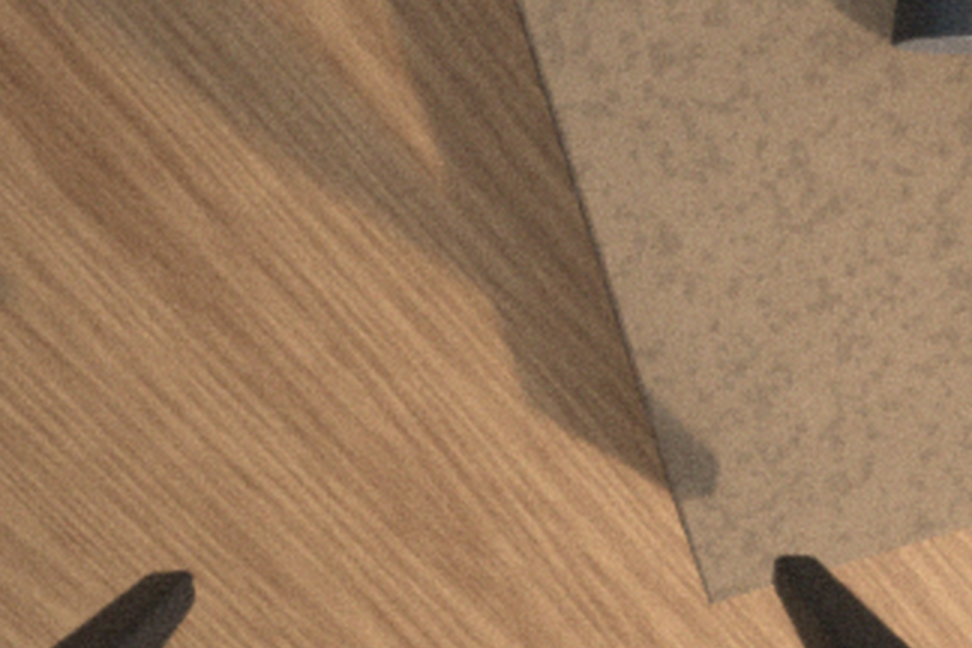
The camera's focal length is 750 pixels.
TCP delta to the box seen at (898, 202): 3 inches to the right / 3 inches up / 1 inch forward
left or right from the jaws to the spot at (391, 67): Left
the spot at (832, 25) left/right from fingers: 2 inches to the right
the spot at (142, 433) sideways distance from gripper: 4 inches to the left
the spot at (142, 433) offset from the jaw tips along pointing direction: 3 inches
camera range to the spot at (832, 25): 5 inches
